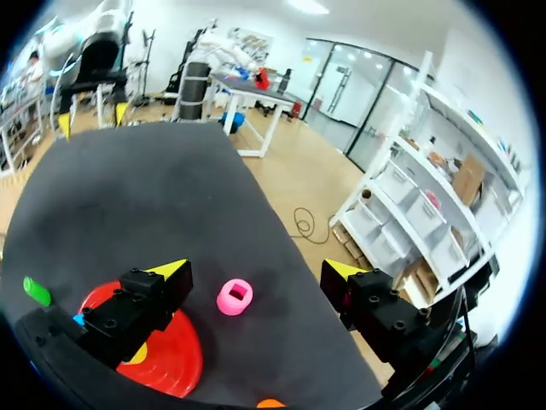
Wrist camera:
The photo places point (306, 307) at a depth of 0.24 meters.
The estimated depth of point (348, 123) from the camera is 3.04 meters.
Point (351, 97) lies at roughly 2.87 meters from the camera.
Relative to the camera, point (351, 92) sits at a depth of 2.84 meters.
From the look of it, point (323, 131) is 3.48 meters from the camera.
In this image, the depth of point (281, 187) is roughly 1.72 meters.
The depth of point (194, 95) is 1.14 meters.
